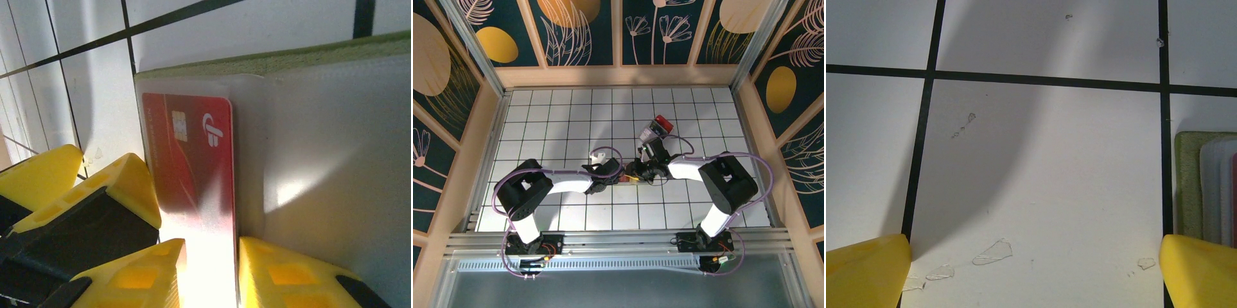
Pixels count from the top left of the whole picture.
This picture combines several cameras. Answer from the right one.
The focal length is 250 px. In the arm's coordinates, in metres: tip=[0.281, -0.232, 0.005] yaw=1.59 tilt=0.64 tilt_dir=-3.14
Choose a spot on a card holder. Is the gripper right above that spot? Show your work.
Card holder: pixel (1187, 192)
Spot straight below the gripper: (1034, 247)
Error right in the image ~ 0.059 m
Error up in the image ~ 0.020 m
Image right, in the arm's axes = (cos(yaw), sin(yaw)) = (cos(1.59), sin(1.59)) = (-0.019, 1.000)
Image up, in the arm's axes = (-sin(yaw), cos(yaw)) = (-1.000, -0.019)
Move = error right * image right + error up * image up = 0.059 * (-0.019, 1.000) + 0.020 * (-1.000, -0.019) = (-0.021, 0.059) m
New position = tip + move = (0.281, -0.232) + (-0.021, 0.059) = (0.260, -0.173) m
Distance to move = sqrt((-0.021)**2 + 0.059**2) = 0.063 m
Lined up (within 0.02 m)? 0.063 >= 0.02, so no
